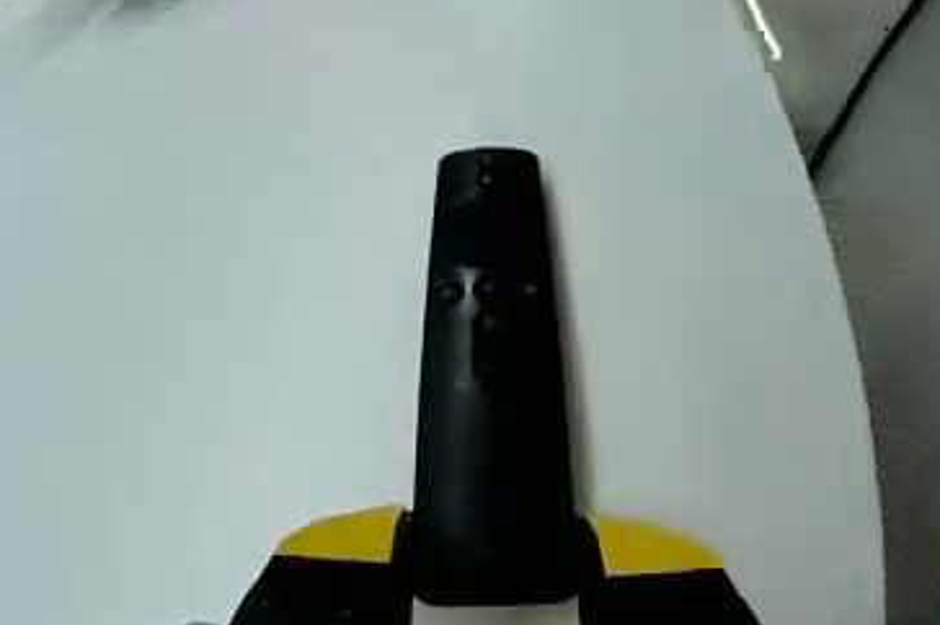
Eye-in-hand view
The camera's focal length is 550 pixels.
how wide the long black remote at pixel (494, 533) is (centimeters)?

3.5 centimetres

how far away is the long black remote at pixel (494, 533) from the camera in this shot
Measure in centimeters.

10.0 centimetres

